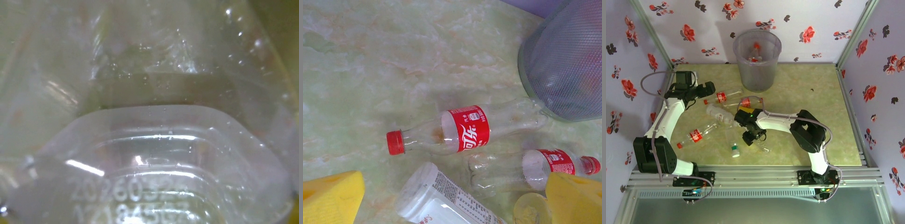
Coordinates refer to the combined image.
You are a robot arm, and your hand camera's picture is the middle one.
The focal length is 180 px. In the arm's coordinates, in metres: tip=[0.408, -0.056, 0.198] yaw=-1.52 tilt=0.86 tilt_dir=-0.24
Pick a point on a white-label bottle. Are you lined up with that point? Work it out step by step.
White-label bottle: at (443, 200)
Going straight down, the gripper lands at: (417, 167)
Offset right in the image ≈ 0.026 m
Offset up in the image ≈ -0.033 m
Image right, in the arm's axes = (cos(yaw), sin(yaw)) = (cos(-1.52), sin(-1.52)) = (0.051, -0.999)
Image up, in the arm's axes = (-sin(yaw), cos(yaw)) = (0.999, 0.051)
Move = offset right * image right + offset up * image up = 0.026 * (0.051, -0.999) + (-0.033) * (0.999, 0.051) = (-0.032, -0.028) m
Target = tip + move = (0.408, -0.056) + (-0.032, -0.028) = (0.376, -0.084) m
Length of the move = sqrt((-0.032)^2 + (-0.028)^2) = 0.043 m
Lined up (within 0.02 m)? 0.043 >= 0.02, so no
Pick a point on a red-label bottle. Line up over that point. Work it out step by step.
Red-label bottle: at (467, 131)
Going straight down, the gripper lands at: (417, 167)
Offset right in the image ≈ 0.055 m
Offset up in the image ≈ 0.046 m
Image right, in the arm's axes = (cos(yaw), sin(yaw)) = (cos(-1.52), sin(-1.52)) = (0.051, -0.999)
Image up, in the arm's axes = (-sin(yaw), cos(yaw)) = (0.999, 0.051)
Move = offset right * image right + offset up * image up = 0.055 * (0.051, -0.999) + 0.046 * (0.999, 0.051) = (0.049, -0.053) m
Target = tip + move = (0.408, -0.056) + (0.049, -0.053) = (0.457, -0.109) m
Length of the move = sqrt(0.049^2 + (-0.053)^2) = 0.072 m
Lined up to begin with (within 0.02 m)? 0.072 >= 0.02, so no
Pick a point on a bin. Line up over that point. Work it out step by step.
Bin: at (569, 65)
Going straight down, the gripper lands at: (417, 167)
Offset right in the image ≈ 0.198 m
Offset up in the image ≈ 0.145 m
Image right, in the arm's axes = (cos(yaw), sin(yaw)) = (cos(-1.52), sin(-1.52)) = (0.051, -0.999)
Image up, in the arm's axes = (-sin(yaw), cos(yaw)) = (0.999, 0.051)
Move = offset right * image right + offset up * image up = 0.198 * (0.051, -0.999) + 0.145 * (0.999, 0.051) = (0.155, -0.190) m
Target = tip + move = (0.408, -0.056) + (0.155, -0.190) = (0.563, -0.246) m
Length of the move = sqrt(0.155^2 + (-0.190)^2) = 0.245 m
Lined up to begin with (within 0.02 m)? 0.245 >= 0.02, so no
